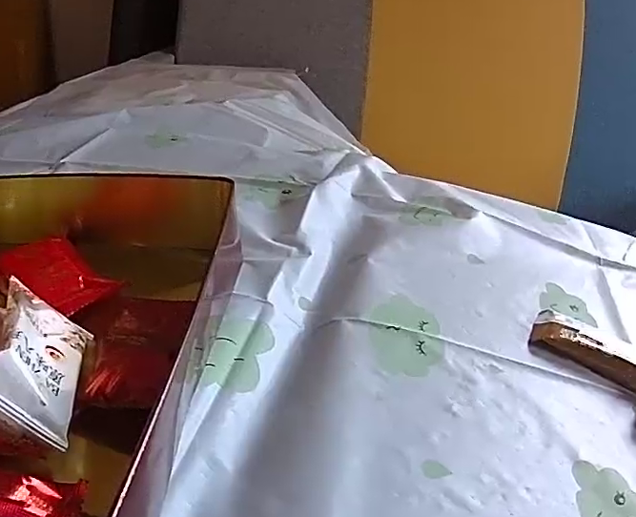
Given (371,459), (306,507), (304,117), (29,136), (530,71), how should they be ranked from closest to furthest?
(306,507) < (371,459) < (29,136) < (304,117) < (530,71)

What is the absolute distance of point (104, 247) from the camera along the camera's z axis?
1.225 feet

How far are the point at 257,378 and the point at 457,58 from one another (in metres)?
0.86

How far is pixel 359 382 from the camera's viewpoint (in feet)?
0.92

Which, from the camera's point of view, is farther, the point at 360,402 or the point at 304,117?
the point at 304,117

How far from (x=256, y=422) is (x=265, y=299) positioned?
0.09m

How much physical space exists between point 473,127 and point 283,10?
394 millimetres

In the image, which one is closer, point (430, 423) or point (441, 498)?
point (441, 498)

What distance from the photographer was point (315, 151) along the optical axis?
584 mm

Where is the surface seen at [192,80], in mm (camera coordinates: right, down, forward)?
(-178, -274, 852)

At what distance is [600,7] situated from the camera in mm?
893

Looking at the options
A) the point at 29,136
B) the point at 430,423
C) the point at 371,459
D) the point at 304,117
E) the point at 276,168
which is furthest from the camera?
the point at 304,117

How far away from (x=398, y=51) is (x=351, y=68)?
0.09 m

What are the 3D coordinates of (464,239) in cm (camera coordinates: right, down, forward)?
(10.9, -1.6, 42.4)

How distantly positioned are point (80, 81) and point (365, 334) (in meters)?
0.76

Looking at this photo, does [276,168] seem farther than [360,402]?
Yes

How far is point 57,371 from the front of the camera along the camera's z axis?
8.57 inches

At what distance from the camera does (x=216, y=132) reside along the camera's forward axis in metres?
0.60

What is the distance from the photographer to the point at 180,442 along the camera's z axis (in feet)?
0.77

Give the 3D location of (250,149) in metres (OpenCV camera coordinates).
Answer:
(-0.062, -0.106, 0.561)

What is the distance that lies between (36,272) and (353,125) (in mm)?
815

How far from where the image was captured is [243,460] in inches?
9.13

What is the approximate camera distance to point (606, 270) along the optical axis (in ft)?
1.43
